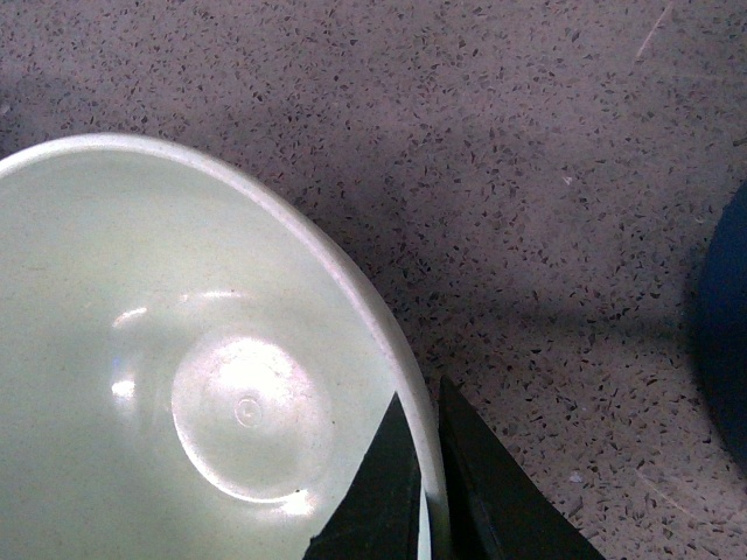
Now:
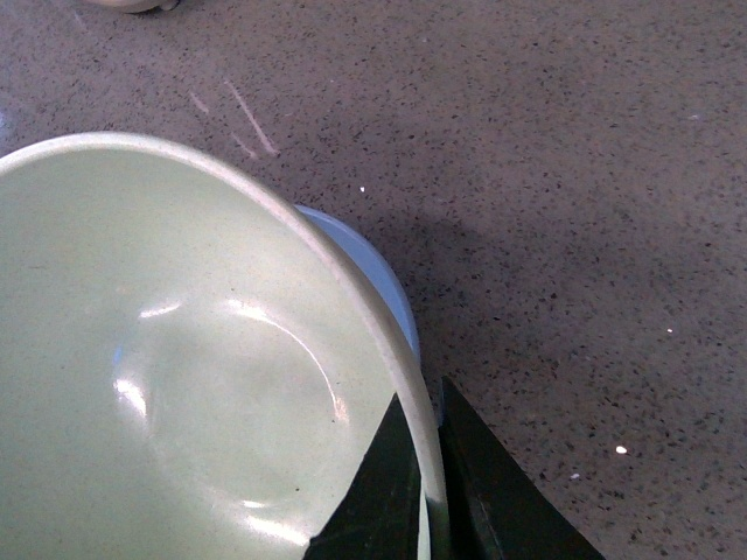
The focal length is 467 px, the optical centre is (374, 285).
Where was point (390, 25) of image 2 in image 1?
out of view
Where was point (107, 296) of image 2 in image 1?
moved
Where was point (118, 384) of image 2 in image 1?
moved
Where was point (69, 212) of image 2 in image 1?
moved
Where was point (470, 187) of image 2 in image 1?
[46, 31]
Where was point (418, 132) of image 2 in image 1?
out of view
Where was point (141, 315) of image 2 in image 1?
moved
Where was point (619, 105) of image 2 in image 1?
out of view
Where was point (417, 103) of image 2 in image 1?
out of view
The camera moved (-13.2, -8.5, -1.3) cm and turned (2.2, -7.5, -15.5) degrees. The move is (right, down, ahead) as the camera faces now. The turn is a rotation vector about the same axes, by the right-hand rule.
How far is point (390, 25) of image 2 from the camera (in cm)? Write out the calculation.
Match in image 1: out of view, so can't triangulate
Depth ≈ 27.4 cm
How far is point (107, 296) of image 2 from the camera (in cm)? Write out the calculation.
Match in image 1: it moved, so can't triangulate
Depth ≈ 13.7 cm
